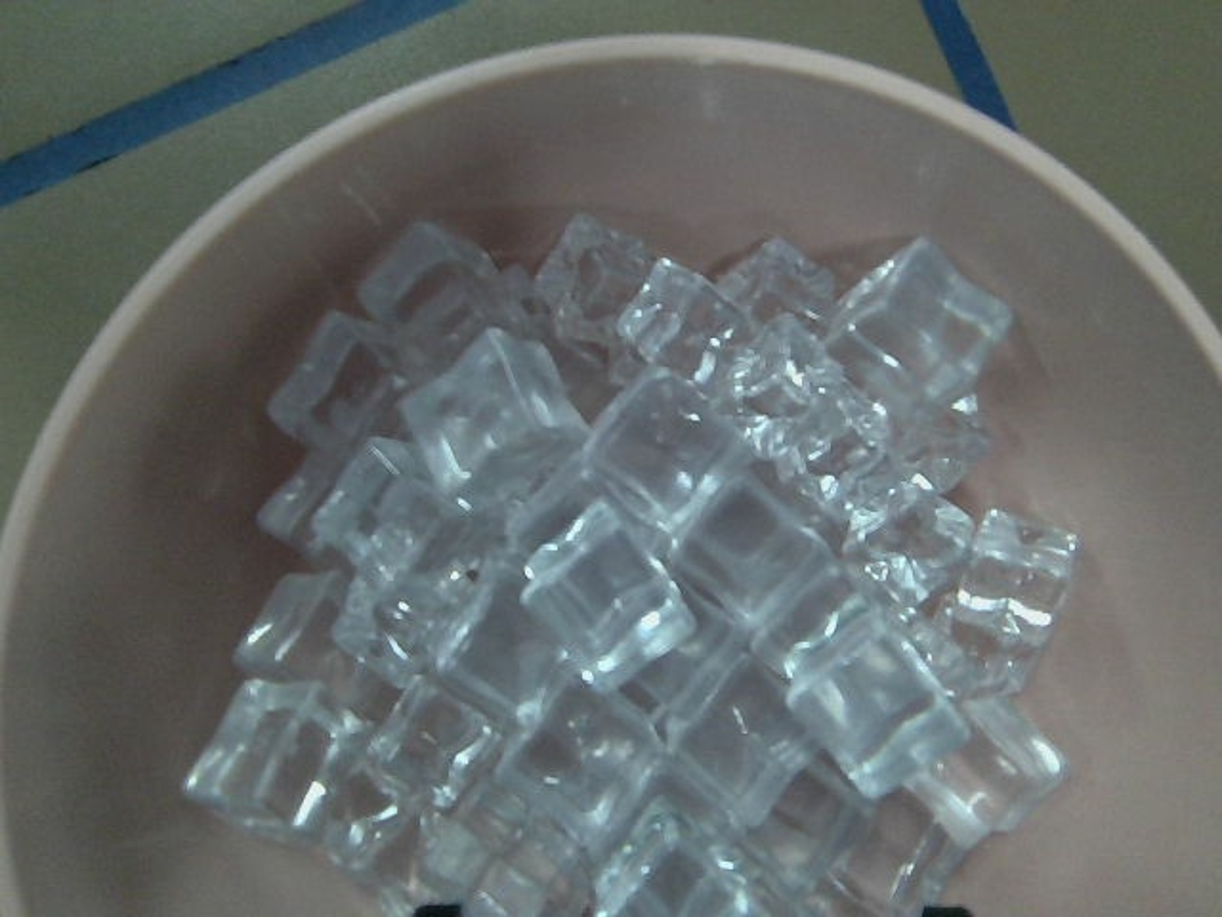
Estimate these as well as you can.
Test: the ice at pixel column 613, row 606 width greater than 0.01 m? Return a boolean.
True
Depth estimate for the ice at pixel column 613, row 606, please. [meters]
0.159
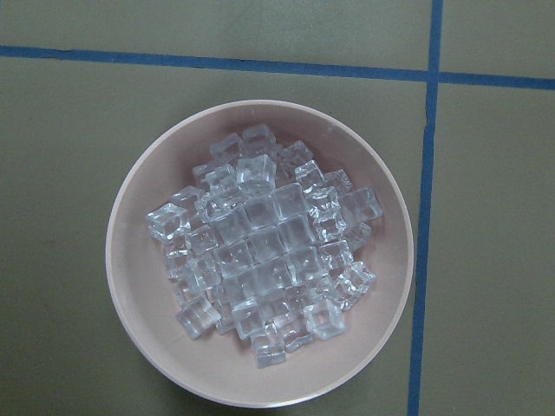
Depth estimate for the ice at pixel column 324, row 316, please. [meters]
0.309
